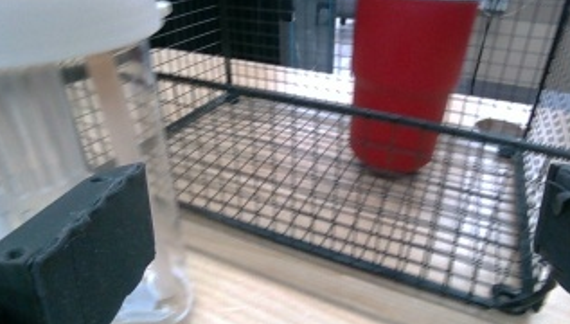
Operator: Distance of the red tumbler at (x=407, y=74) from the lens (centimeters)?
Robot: 25.8
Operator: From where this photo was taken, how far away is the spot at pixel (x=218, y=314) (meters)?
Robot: 0.215
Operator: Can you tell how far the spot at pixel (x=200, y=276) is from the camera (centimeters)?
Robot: 24.0
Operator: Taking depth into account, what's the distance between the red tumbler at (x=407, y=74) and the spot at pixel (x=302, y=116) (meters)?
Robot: 0.192
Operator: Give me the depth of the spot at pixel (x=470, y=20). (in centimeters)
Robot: 24.7
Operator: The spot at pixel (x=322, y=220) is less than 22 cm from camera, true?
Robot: no
